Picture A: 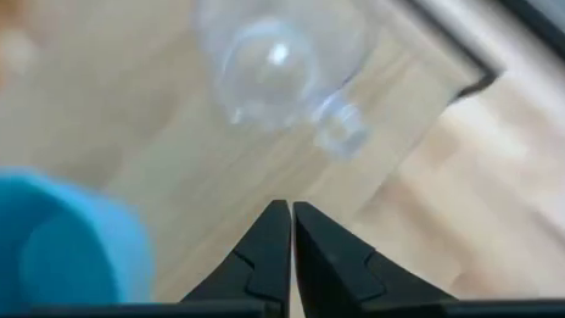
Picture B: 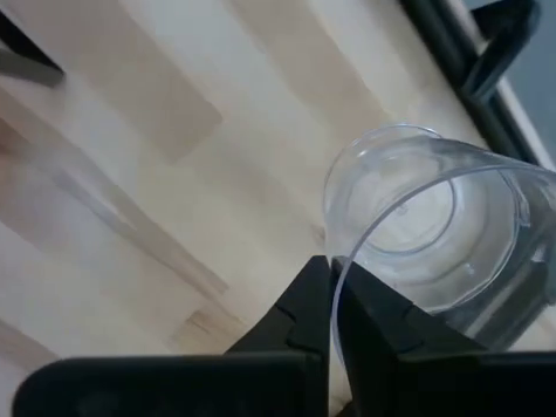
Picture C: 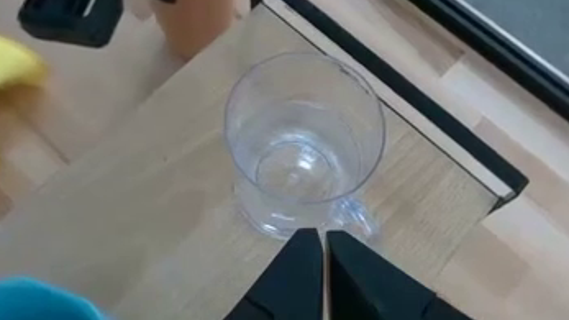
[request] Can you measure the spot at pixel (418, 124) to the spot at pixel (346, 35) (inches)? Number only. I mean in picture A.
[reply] 2.7
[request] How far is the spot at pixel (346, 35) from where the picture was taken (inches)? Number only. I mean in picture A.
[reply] 9.6
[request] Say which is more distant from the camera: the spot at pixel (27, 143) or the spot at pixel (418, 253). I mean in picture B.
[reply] spot at pixel (27, 143)
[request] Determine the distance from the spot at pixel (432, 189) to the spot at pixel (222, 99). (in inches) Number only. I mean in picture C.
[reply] 5.4
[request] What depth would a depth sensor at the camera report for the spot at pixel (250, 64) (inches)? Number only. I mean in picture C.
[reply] 13.4
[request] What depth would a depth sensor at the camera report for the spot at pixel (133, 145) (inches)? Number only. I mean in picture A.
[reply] 8.7
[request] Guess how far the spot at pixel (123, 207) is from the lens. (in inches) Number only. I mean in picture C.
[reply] 12.0
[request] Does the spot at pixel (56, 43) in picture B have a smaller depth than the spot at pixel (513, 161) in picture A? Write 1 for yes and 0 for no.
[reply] 1
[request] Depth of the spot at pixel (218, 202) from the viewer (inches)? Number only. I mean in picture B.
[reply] 10.0
